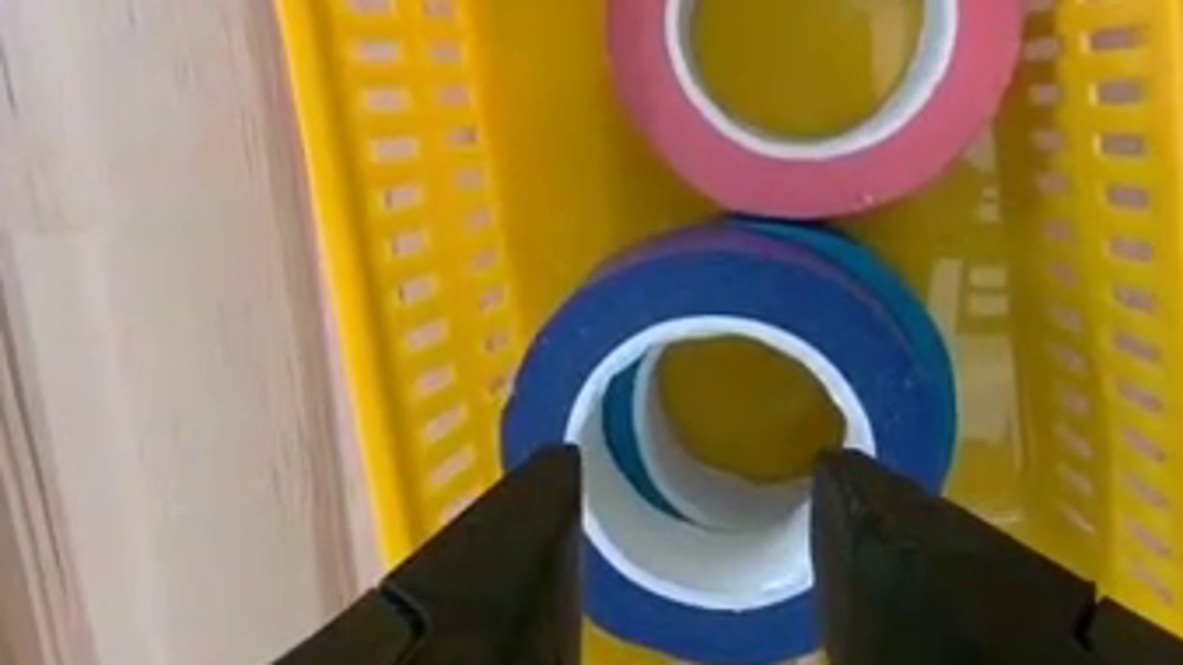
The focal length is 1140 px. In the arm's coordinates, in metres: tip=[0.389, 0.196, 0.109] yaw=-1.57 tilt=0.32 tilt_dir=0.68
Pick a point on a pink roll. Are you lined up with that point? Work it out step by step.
Pink roll: pixel (813, 1)
Going straight down, the gripper lands at: (767, 382)
Offset right in the image: about 0.008 m
Offset up in the image: about 0.065 m
Image right, in the arm's axes = (cos(yaw), sin(yaw)) = (cos(-1.57), sin(-1.57)) = (0.001, -1.000)
Image up, in the arm's axes = (-sin(yaw), cos(yaw)) = (1.000, 0.001)
Move = offset right * image right + offset up * image up = 0.008 * (0.001, -1.000) + 0.065 * (1.000, 0.001) = (0.065, -0.008) m
Goal = tip + move = (0.389, 0.196) + (0.065, -0.008) = (0.454, 0.188) m
Distance to move = sqrt(0.065^2 + (-0.008)^2) = 0.065 m
Lined up (within 0.02 m)? 0.065 >= 0.02, so no
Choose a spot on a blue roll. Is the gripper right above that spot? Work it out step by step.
Blue roll: pixel (722, 442)
Going straight down, the gripper lands at: (767, 382)
Offset right in the image: about -0.008 m
Offset up in the image: about -0.011 m
Image right, in the arm's axes = (cos(yaw), sin(yaw)) = (cos(-1.57), sin(-1.57)) = (0.001, -1.000)
Image up, in the arm's axes = (-sin(yaw), cos(yaw)) = (1.000, 0.001)
Move = offset right * image right + offset up * image up = -0.008 * (0.001, -1.000) + (-0.011) * (1.000, 0.001) = (-0.011, 0.008) m
Goal = tip + move = (0.389, 0.196) + (-0.011, 0.008) = (0.378, 0.204) m
Distance to move = sqrt((-0.011)^2 + 0.008^2) = 0.014 m
Lined up (within 0.02 m)? 0.014 < 0.02, so yes
